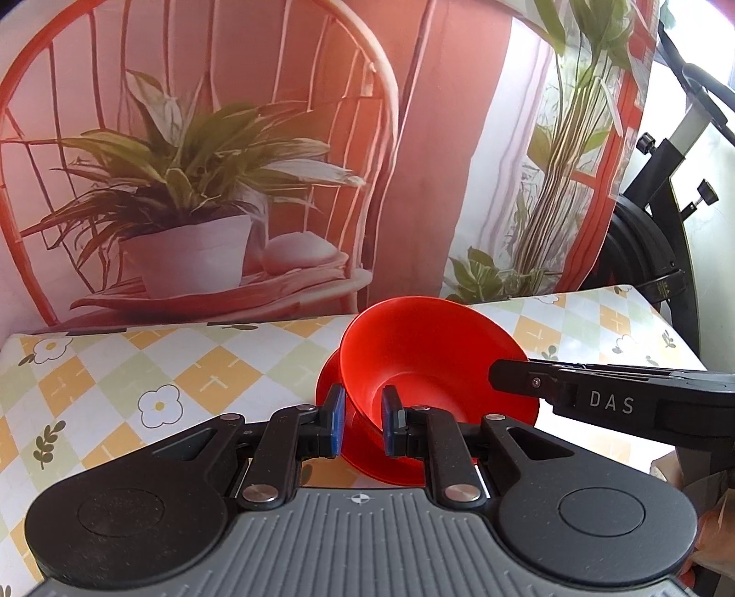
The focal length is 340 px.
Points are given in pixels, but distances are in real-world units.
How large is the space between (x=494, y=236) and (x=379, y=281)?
192mm

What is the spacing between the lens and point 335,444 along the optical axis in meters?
0.10

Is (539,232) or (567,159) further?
(539,232)

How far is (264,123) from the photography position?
0.26 meters

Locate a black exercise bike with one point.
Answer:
(662, 257)

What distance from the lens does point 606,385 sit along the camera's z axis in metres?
0.10

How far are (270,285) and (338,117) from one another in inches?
8.14

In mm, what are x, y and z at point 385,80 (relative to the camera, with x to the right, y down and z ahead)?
(22, -212, 267)

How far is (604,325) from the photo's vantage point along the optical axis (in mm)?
374

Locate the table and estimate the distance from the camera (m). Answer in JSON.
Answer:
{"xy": [207, 368], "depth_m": 0.273}

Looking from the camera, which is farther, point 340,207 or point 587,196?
point 587,196

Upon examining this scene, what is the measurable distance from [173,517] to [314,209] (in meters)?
0.34

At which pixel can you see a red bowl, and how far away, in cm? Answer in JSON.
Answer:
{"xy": [427, 349], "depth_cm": 21.4}

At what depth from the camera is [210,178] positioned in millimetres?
281

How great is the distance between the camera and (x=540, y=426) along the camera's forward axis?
0.858ft

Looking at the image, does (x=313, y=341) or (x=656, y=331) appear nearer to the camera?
(x=313, y=341)

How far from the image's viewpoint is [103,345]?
10.75 inches

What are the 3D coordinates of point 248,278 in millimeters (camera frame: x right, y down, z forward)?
(-129, -35, 377)

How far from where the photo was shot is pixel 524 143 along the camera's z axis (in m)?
0.38

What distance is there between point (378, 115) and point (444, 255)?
0.768ft

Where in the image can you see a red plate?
[329,384]
